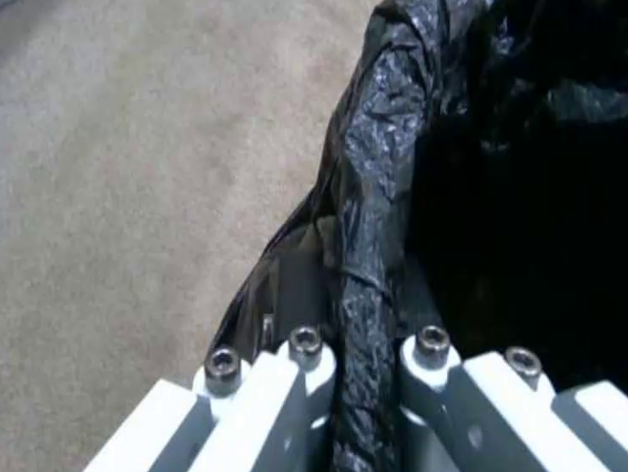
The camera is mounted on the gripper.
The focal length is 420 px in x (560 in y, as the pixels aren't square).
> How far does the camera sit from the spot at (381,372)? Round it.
9 cm.
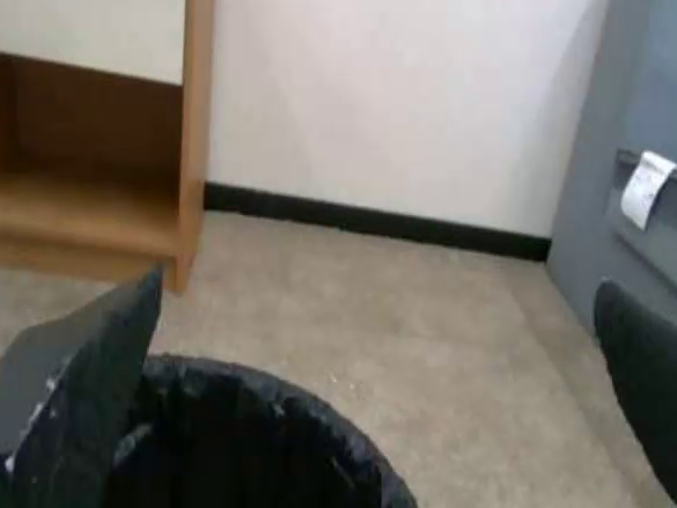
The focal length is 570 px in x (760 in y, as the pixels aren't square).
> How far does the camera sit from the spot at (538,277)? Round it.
132 cm.
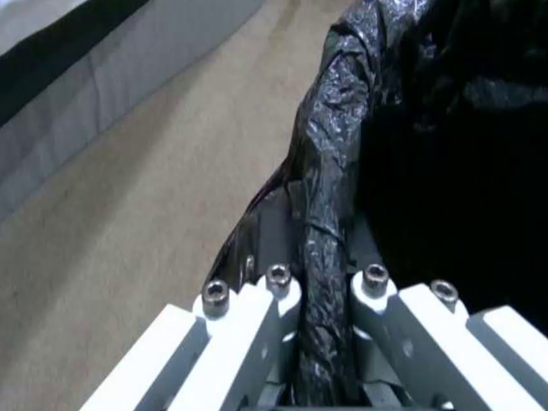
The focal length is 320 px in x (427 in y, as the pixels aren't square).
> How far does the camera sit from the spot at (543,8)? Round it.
14 cm.
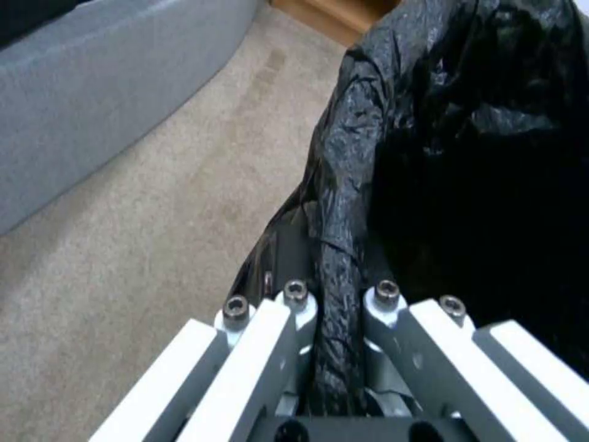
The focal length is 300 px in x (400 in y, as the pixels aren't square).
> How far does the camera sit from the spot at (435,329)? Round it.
7 cm.
